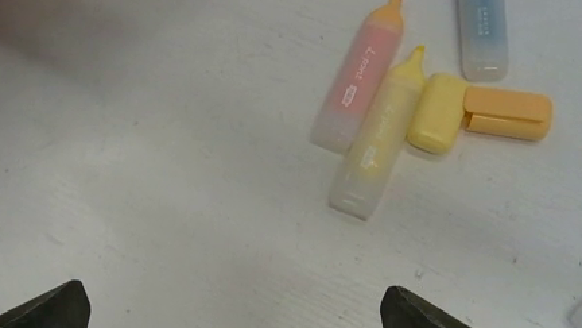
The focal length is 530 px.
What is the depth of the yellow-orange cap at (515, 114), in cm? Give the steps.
True span ~ 4.3 cm
Endpoints: (463, 106), (551, 120)
Span in the image = sqrt((551 - 463)**2 + (120 - 106)**2) = 89 px
Distance = focal length * true span / span in the image = 530 * 4.3 / 89 = 25.6 cm
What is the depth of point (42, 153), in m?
0.313
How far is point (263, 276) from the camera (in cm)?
27.5
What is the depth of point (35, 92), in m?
0.326
